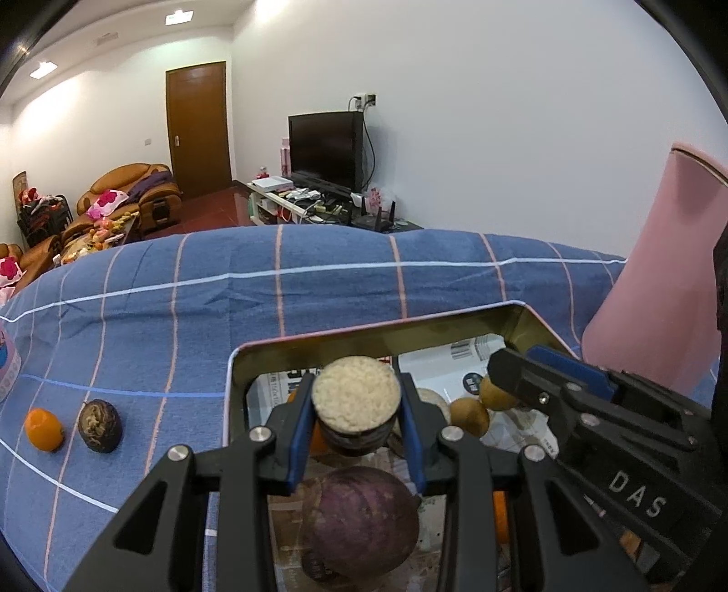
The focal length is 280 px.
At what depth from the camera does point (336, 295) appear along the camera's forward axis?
0.20 m

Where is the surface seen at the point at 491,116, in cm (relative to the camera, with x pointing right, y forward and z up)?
(51.4, 77.5, 73.8)

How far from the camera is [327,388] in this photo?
0.10 meters

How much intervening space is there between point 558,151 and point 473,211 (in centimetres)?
46.0

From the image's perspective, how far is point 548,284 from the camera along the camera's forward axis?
21.5 cm

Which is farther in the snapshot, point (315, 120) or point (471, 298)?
point (315, 120)

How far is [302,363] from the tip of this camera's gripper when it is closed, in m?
0.05

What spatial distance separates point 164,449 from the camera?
128mm

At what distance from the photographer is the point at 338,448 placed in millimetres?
104

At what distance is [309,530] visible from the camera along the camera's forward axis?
76mm

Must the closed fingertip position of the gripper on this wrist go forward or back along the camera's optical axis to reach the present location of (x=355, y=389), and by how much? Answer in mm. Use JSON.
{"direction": "back", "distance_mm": 31}

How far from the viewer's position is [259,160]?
2.70 m

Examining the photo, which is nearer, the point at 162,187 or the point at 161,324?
the point at 161,324

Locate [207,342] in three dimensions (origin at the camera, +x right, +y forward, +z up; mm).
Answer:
(-110, 186, -23)

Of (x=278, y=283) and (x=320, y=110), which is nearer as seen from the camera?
(x=278, y=283)

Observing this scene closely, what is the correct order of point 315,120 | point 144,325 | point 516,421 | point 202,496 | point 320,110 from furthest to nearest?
point 320,110
point 315,120
point 144,325
point 516,421
point 202,496

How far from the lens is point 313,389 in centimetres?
10.1

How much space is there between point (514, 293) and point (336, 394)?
188mm

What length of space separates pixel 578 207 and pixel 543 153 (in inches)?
8.78

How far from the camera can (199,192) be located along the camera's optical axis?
3.40 metres

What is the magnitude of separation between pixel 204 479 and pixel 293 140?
2040 millimetres

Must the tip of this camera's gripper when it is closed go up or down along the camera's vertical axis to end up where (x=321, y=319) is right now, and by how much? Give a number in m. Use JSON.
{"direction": "up", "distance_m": 0.029}

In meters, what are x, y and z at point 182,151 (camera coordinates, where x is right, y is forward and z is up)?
(-2.439, 2.889, 2.251)

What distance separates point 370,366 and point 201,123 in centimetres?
441.1

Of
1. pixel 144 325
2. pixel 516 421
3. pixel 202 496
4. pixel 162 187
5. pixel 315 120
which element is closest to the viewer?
pixel 202 496

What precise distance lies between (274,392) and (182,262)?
0.14m

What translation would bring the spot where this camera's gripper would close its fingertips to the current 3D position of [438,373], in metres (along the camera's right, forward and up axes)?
(0.058, 0.053, -0.008)
